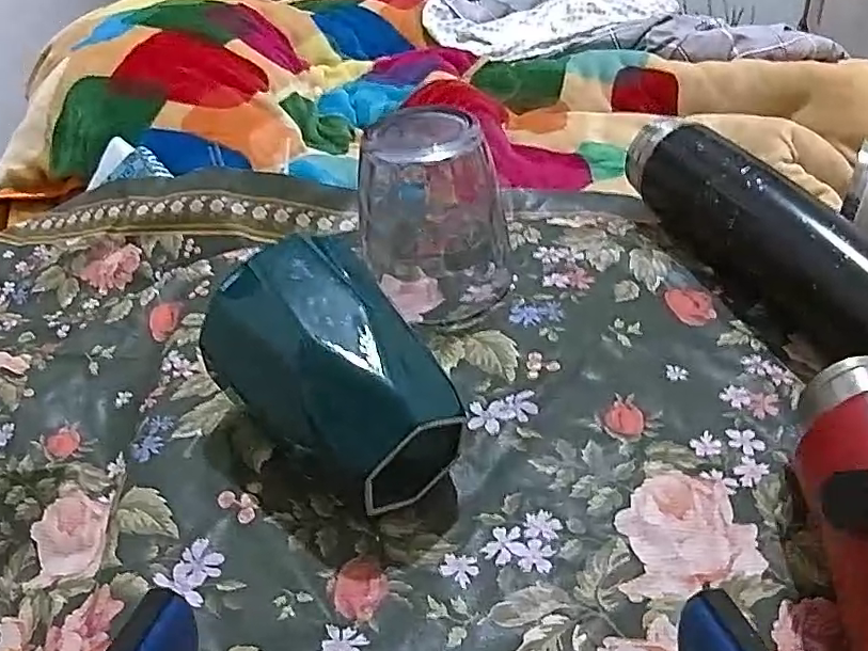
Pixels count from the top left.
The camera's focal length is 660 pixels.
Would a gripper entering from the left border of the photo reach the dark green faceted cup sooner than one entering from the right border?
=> yes
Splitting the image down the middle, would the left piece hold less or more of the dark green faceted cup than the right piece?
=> more
